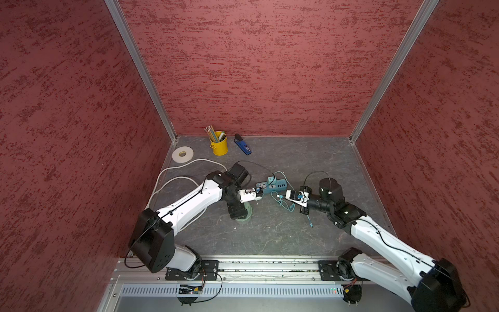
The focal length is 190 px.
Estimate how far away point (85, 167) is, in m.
0.62
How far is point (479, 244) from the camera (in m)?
0.57
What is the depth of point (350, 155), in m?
1.15
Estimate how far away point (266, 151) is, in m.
1.16
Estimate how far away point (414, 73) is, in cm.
79.9
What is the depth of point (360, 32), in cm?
78.9
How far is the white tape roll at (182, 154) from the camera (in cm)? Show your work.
Edge pixels: (171, 154), (193, 154)
Actual size ≈ 13.4 cm
Size in the image = 193 - 171 = 22 px
Distance = focal length · actual size / size in the image = 190 · 13.4 / 22 = 115.7 cm
